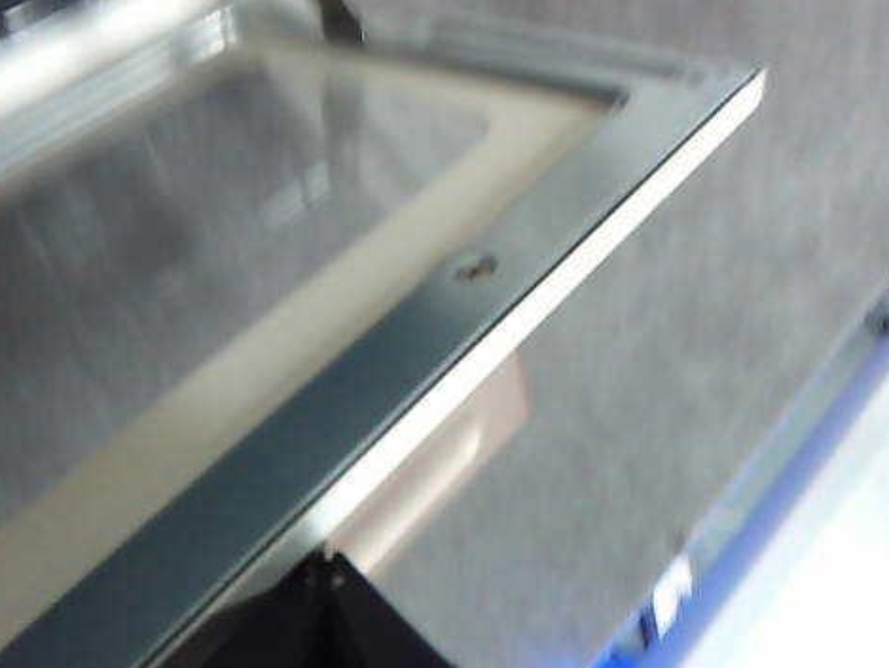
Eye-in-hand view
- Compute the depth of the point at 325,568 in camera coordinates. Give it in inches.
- About 4.8 in.
